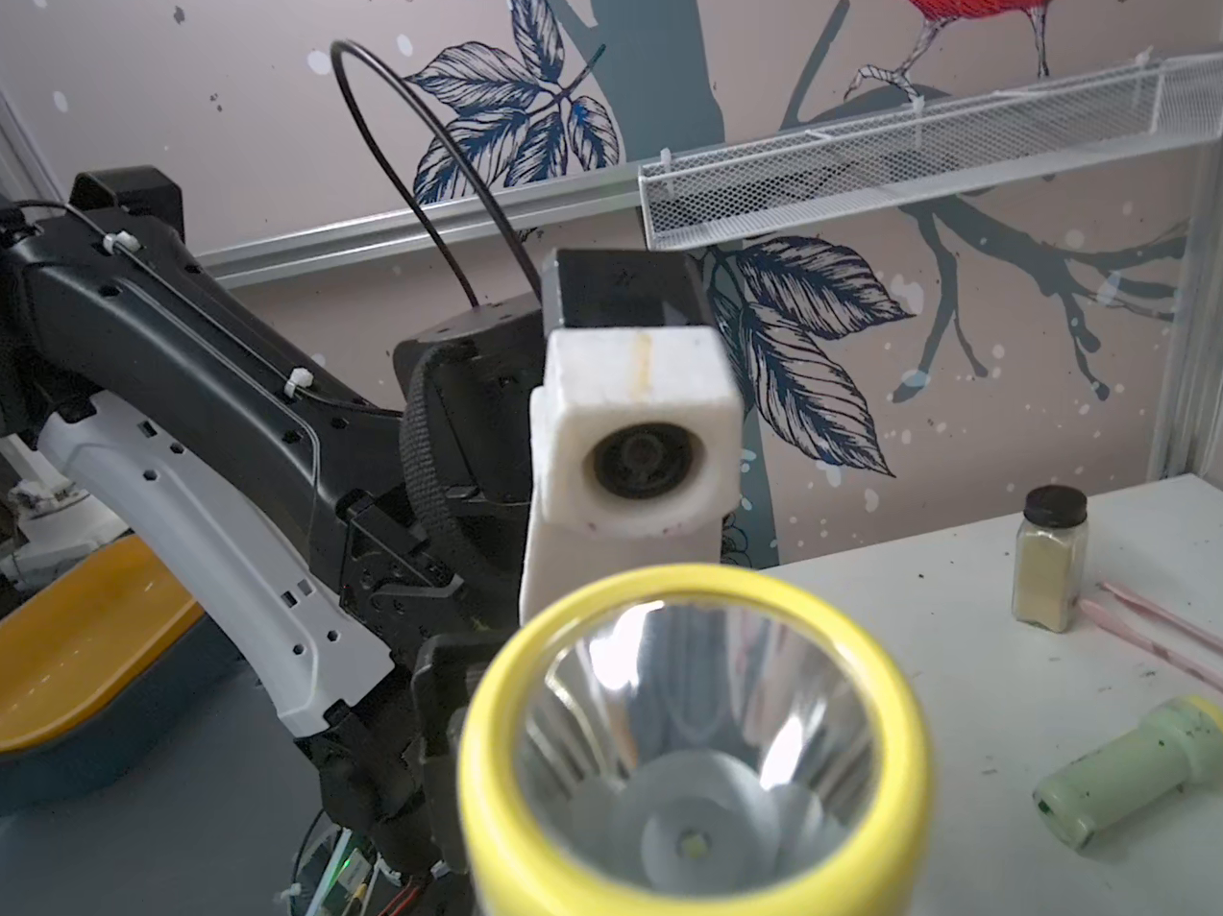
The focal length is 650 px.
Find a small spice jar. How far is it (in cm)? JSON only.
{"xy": [1053, 534], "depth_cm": 49.5}
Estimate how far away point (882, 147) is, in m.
0.526
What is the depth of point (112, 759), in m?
0.580
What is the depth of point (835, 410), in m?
0.683
